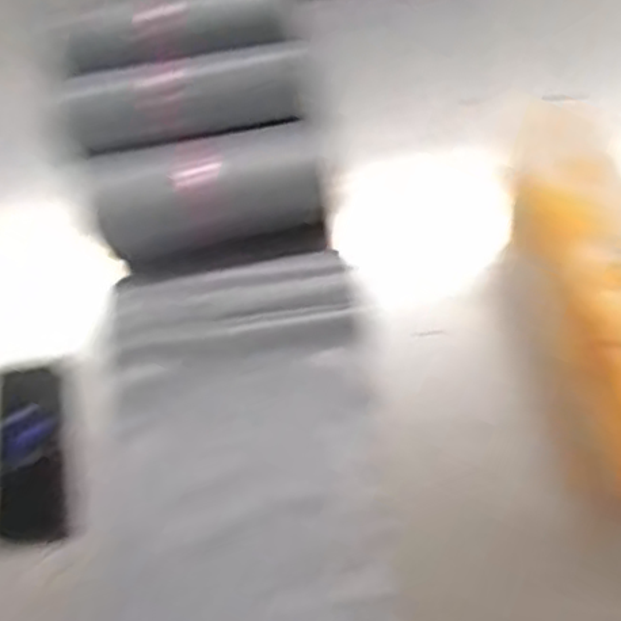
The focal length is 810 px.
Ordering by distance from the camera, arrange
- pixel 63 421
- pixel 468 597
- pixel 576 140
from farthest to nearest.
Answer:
pixel 576 140
pixel 63 421
pixel 468 597

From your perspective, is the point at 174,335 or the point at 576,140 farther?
the point at 576,140

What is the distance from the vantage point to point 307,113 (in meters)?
0.86

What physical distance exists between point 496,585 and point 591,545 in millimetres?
93

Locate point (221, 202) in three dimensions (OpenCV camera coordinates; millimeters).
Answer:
(-78, -95, 805)

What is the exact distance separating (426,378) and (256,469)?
0.562 feet

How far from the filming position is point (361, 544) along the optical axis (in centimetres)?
67.0

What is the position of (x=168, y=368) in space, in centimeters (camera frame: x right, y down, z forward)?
(-12.6, 5.7, 76.4)

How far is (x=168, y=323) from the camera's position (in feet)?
2.56

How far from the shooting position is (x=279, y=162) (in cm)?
82.2

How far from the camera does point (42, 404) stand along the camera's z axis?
0.76 meters

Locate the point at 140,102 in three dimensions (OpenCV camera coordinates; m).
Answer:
(-0.147, -0.179, 0.796)

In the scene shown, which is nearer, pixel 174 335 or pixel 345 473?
pixel 345 473

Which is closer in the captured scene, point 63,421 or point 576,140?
point 63,421

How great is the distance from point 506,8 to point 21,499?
76.4cm

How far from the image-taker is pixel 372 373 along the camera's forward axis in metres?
0.73

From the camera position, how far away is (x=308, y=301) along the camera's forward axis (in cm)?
77.1

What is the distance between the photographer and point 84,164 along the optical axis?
2.615ft

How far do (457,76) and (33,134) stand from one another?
468 millimetres

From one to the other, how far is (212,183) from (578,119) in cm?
47.0

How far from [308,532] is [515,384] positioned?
0.23 meters

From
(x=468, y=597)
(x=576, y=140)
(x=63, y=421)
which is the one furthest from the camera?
(x=576, y=140)

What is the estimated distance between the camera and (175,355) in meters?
0.77
